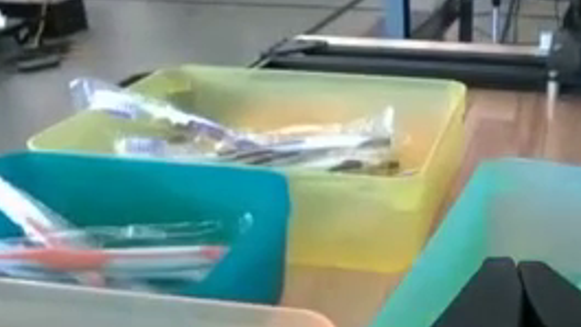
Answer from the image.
From the lens, point (312, 308) is about 0.414 m away.
Measured in 3D, the distance from point (404, 18) to point (141, 93) is 1.339 m.
Measured in 3D, the distance from point (454, 145) to point (272, 260) is 0.195 m.
In this image, the depth of point (454, 145) is roughly 0.533 m.
Checking point (141, 93) against point (272, 260), the one with less depth is point (272, 260).
distance from point (312, 308) to point (20, 108) is roughly 3.624 m
The photo places point (404, 18) at a depth of 1.845 m.
